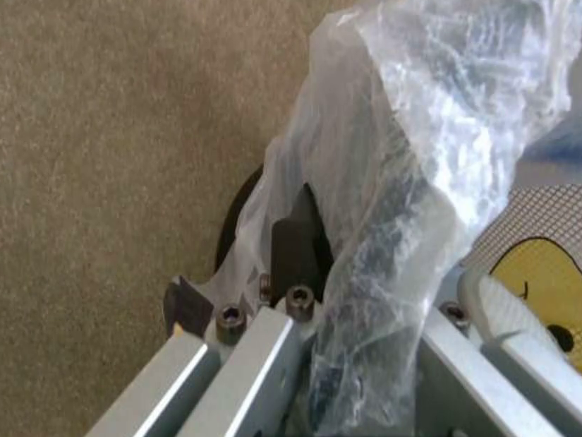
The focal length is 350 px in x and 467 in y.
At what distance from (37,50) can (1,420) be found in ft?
0.722

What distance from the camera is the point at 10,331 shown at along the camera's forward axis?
0.859 ft

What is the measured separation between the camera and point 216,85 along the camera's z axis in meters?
0.344

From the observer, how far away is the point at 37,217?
27.1cm

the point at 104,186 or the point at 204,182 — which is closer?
the point at 104,186

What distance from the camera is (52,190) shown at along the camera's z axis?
27.6 cm

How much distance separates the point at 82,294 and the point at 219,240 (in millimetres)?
122

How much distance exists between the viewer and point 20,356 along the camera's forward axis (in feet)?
0.868

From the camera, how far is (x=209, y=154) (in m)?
0.340

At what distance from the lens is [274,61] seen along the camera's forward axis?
14.78 inches

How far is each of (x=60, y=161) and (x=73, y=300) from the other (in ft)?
0.286

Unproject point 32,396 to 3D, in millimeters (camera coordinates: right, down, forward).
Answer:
(-206, 106, 268)

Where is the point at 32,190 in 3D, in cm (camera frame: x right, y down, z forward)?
(-20.8, -1.7, 27.0)

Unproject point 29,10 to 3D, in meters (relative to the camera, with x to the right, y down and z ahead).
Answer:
(-0.213, -0.126, 0.272)

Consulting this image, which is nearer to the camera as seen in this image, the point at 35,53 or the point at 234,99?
the point at 35,53

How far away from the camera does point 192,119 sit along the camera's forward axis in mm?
332

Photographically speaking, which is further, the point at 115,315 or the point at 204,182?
the point at 204,182

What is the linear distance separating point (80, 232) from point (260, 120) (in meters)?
0.187

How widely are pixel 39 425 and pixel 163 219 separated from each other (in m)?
0.156

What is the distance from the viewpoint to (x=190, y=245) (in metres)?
0.329

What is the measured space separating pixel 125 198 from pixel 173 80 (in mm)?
95
